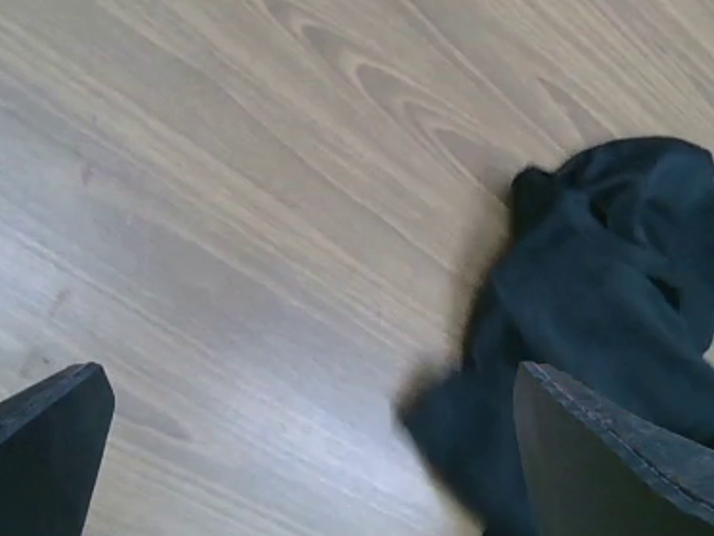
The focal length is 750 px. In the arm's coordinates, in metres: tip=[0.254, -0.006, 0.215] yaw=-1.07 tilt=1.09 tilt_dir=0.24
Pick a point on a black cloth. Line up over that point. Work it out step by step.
Black cloth: pixel (609, 282)
Spot straight below the gripper: (119, 394)
Gap right in the picture ≈ 0.273 m
Gap up in the picture ≈ 0.065 m
Picture right, in the arm's axes = (cos(yaw), sin(yaw)) = (cos(-1.07), sin(-1.07)) = (0.480, -0.877)
Picture up, in the arm's axes = (-sin(yaw), cos(yaw)) = (0.877, 0.480)
Move = gap right × picture right + gap up × picture up = 0.273 × (0.480, -0.877) + 0.065 × (0.877, 0.480) = (0.188, -0.208) m
Target = tip + move = (0.254, -0.006) + (0.188, -0.208) = (0.442, -0.214) m
Distance to move = √(0.188² + (-0.208)²) = 0.280 m
Lined up before moving (within 0.02 m)? 0.280 ≥ 0.02, so no
